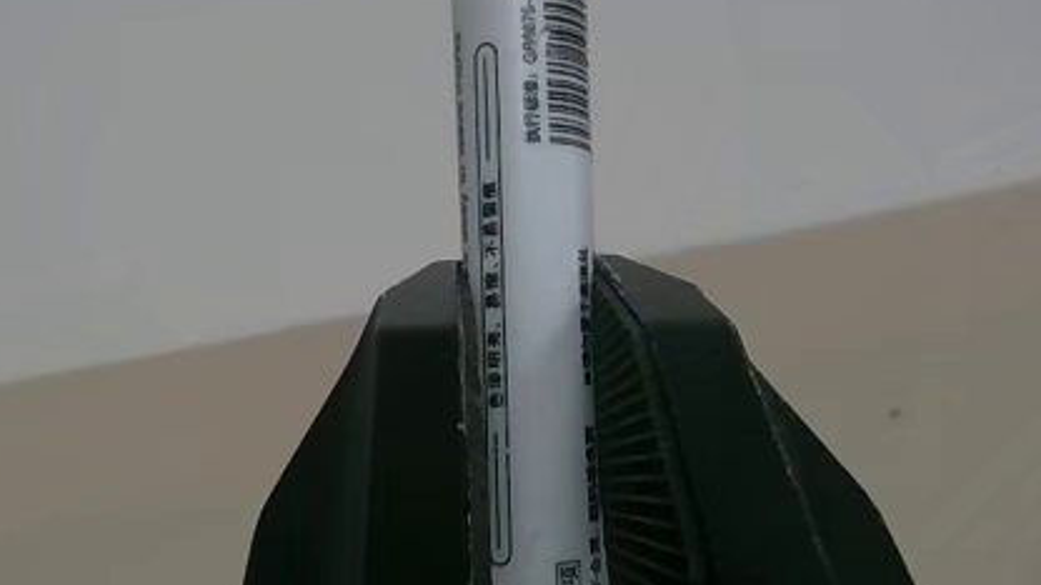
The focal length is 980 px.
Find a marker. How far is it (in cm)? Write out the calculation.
Position in the image: (521, 178)
Edges: (463, 270), (590, 264)
Apparent span = √((590 − 463)² + (270 − 264)²) = 127 px
True span ≈ 1.2 cm
Depth = focal length × true span / apparent span = 980 × 1.2 / 127 = 9.3 cm
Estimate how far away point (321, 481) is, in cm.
6.5
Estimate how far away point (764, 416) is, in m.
0.069
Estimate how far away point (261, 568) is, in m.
0.062
